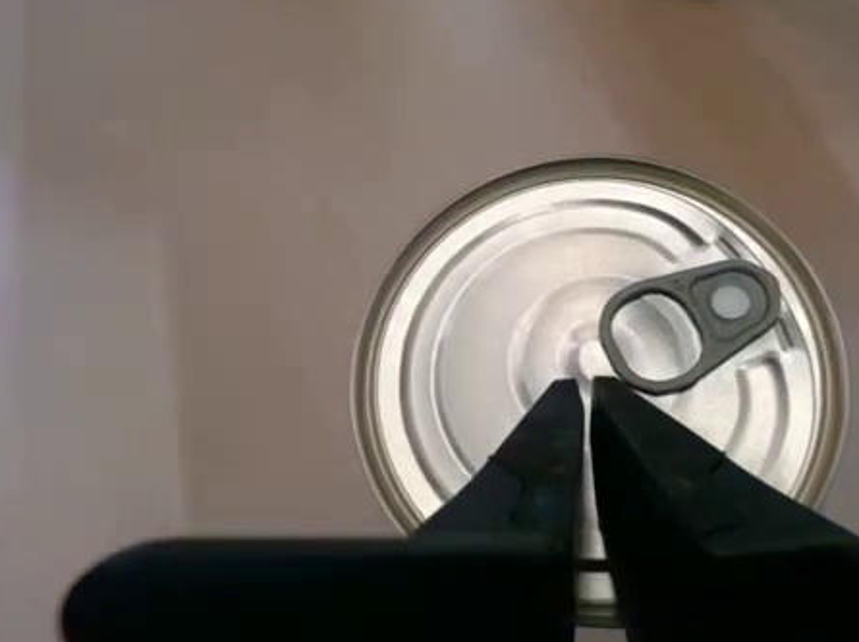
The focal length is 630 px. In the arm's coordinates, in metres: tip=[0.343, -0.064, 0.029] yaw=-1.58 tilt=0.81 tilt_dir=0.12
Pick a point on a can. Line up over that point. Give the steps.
Can: at (580, 226)
Where the gripper would land: (586, 461)
Gap right in the picture ≈ 0.001 m
Gap up in the picture ≈ 0.055 m
Picture right, in the arm's axes = (cos(yaw), sin(yaw)) = (cos(-1.58), sin(-1.58)) = (-0.009, -1.000)
Picture up, in the arm's axes = (-sin(yaw), cos(yaw)) = (1.000, -0.009)
Move = gap right × picture right + gap up × picture up = 0.001 × (-0.009, -1.000) + 0.055 × (1.000, -0.009) = (0.055, -0.001) m
New position = tip + move = (0.343, -0.064) + (0.055, -0.001) = (0.398, -0.065) m
Distance to move = √(0.055² + (-0.001)²) = 0.055 m
Lined up already (within 0.02 m)? 0.055 ≥ 0.02, so no
